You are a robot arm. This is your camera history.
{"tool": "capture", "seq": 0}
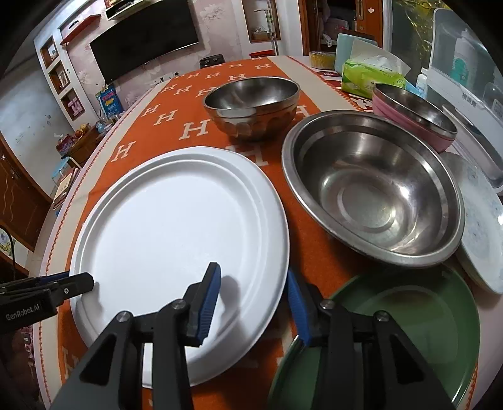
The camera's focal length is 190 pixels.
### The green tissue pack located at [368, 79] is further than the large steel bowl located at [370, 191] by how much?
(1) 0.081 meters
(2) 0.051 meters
(1) 0.081 meters

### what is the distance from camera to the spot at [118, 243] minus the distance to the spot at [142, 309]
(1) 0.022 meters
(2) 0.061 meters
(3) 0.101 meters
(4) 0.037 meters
(4) 0.037 meters

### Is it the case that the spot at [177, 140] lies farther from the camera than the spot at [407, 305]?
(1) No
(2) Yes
(2) Yes

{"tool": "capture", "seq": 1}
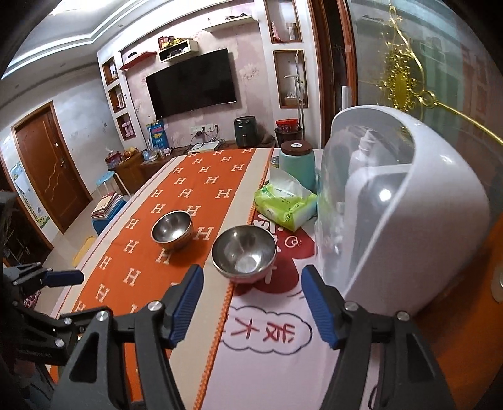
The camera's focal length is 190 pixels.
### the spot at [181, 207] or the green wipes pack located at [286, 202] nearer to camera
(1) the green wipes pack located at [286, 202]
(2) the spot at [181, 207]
(1) the green wipes pack located at [286, 202]

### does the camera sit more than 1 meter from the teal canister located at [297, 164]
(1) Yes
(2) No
(2) No

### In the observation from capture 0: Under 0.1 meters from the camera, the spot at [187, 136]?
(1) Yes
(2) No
(2) No

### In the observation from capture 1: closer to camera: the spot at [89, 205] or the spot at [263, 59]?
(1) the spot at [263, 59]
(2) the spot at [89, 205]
(1) the spot at [263, 59]

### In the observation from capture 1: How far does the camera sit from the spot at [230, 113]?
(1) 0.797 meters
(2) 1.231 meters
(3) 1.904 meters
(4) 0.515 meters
(3) 1.904 meters

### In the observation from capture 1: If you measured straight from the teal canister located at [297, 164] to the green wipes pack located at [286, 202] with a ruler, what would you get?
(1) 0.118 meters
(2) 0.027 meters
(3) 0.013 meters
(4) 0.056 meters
(1) 0.118 meters

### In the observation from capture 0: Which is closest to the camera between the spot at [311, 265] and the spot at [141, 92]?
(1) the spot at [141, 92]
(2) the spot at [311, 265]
(2) the spot at [311, 265]

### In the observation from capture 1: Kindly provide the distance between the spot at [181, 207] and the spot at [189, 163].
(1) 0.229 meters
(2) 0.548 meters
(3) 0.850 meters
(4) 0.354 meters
(4) 0.354 meters

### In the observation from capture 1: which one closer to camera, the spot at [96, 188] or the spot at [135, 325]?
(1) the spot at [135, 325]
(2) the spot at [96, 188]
(1) the spot at [135, 325]

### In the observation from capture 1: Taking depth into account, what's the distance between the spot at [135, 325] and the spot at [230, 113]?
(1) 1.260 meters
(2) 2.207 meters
(2) 2.207 meters

